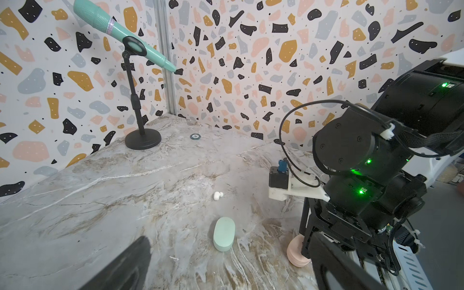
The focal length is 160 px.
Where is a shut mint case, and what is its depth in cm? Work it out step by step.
Pixel: (224, 234)
Edges: (213, 232), (234, 236)
Apparent size = sqrt((234 - 213)^2 + (236 - 232)^2) = 21 px
Physical size ≈ 4.1 cm
Distance = focal length * physical size / apparent size = 160 * 4.1 / 21 = 31.2 cm
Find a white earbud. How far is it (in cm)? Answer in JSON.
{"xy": [218, 195], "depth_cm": 40.5}
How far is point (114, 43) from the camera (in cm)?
50.5
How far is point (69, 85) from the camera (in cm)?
43.1
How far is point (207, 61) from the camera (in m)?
0.668
